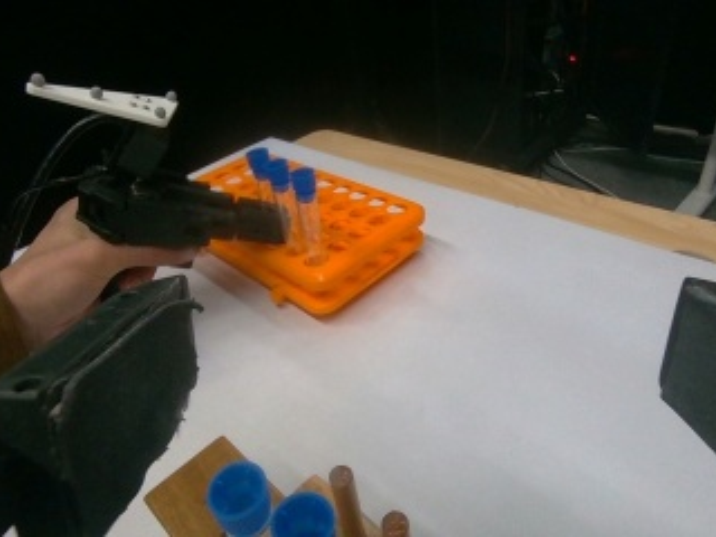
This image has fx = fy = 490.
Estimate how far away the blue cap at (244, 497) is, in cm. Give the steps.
Real size ~ 1.6 cm
Edges: (209, 497), (269, 497)
Size in the image = 269 - 209 = 60 px
Distance = focal length * real size / size in the image = 490 * 1.6 / 60 = 13.1 cm
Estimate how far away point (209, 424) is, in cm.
30.6
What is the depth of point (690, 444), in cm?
25.7
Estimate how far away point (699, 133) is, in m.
1.93
